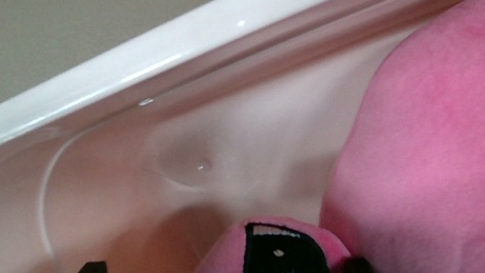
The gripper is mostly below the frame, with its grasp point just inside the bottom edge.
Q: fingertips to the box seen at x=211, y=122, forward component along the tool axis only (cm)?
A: 9.4
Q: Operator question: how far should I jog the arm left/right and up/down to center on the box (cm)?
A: 1.5 to the left; 4.7 up
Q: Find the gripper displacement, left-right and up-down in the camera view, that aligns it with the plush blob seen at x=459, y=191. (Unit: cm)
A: 8.1 to the right; 3.8 up
